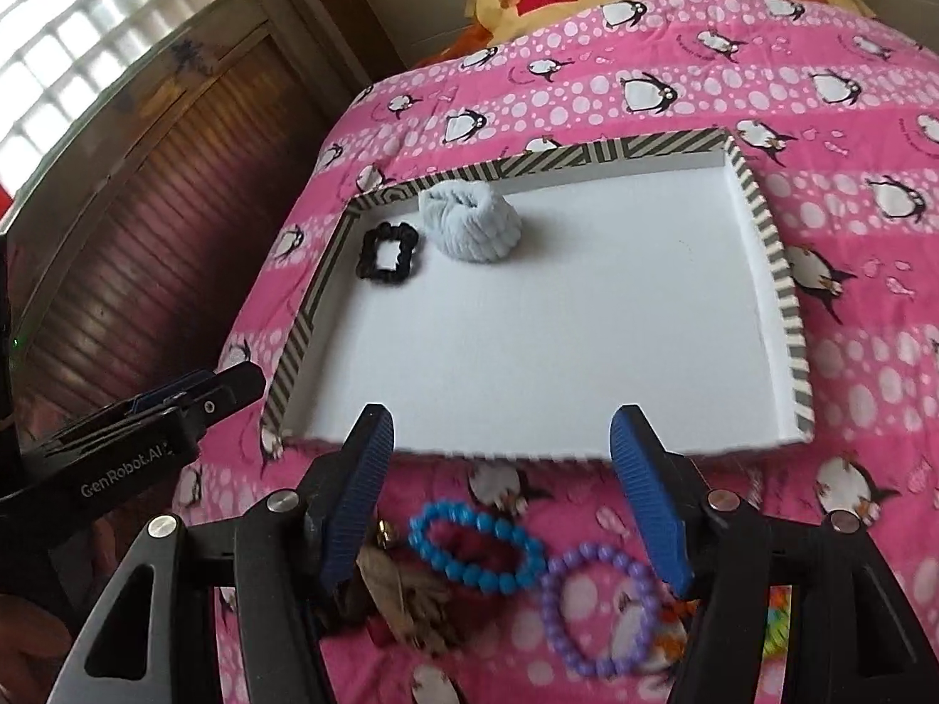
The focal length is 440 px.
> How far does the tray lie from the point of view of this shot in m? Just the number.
0.263
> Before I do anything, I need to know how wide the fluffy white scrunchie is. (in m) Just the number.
0.076
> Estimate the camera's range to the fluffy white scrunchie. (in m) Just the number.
0.288
